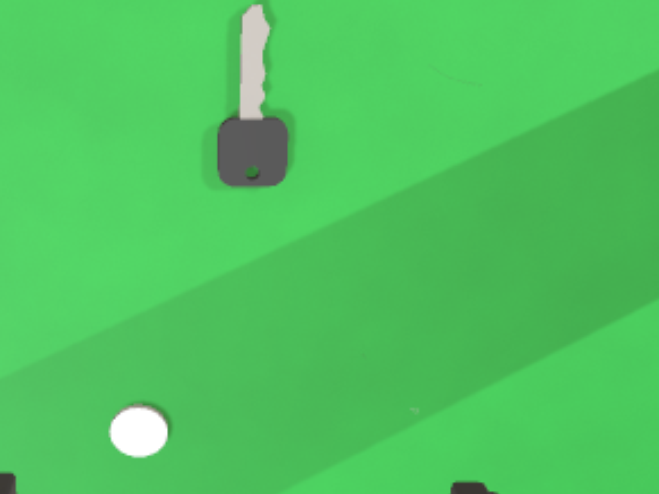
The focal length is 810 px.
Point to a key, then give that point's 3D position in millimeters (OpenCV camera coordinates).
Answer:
(252, 128), at (-21, -33, 223)

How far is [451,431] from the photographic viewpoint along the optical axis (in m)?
0.28

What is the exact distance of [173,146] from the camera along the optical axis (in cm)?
22.3

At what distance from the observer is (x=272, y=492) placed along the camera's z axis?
0.27 m

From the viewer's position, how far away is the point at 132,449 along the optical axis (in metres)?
0.25

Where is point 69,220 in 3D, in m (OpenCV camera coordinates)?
(-0.075, -0.008, 0.225)

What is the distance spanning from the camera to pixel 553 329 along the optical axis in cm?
26.7

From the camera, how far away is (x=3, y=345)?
235 millimetres

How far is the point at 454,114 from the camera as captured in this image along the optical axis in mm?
235

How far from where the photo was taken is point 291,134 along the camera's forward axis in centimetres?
22.9

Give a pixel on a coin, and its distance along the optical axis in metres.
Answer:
[139, 431], 0.252 metres
